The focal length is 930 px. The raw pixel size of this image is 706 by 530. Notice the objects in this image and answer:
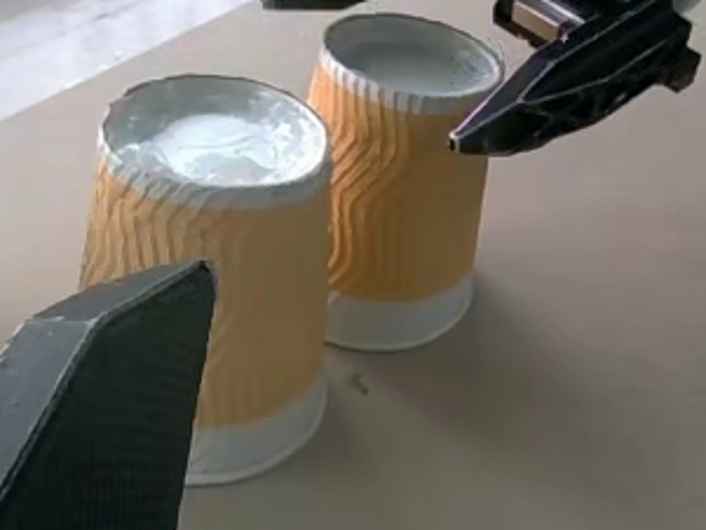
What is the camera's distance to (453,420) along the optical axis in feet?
0.86

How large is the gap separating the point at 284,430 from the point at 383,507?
3.1 cm

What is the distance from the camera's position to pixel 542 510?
0.792ft

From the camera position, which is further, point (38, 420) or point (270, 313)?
point (270, 313)

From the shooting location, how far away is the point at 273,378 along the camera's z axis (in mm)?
229

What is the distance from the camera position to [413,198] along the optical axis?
0.849 feet

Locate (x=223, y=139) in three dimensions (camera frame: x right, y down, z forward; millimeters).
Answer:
(-28, -28, 211)

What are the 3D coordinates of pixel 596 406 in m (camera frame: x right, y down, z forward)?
(0.073, 0.043, 0.275)

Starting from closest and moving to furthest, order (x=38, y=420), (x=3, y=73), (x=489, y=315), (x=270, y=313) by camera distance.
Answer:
1. (x=38, y=420)
2. (x=270, y=313)
3. (x=489, y=315)
4. (x=3, y=73)

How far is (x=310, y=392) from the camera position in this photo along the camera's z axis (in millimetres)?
243

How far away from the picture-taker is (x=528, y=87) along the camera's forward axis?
22.3 cm

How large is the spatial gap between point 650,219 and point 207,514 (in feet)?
0.71

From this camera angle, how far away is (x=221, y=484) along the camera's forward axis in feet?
0.76

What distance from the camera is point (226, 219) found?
20.1cm

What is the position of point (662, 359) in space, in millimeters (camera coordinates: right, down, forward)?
(101, 31, 296)

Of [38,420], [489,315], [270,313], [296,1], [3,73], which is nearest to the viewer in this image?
[38,420]

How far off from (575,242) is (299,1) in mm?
141

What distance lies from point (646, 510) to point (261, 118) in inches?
5.69

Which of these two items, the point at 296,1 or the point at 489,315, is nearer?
the point at 296,1

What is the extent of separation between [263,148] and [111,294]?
0.13 meters

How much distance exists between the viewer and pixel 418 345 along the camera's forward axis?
28.5 centimetres

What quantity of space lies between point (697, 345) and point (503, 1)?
0.13 meters

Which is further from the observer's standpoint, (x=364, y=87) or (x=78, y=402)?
(x=364, y=87)
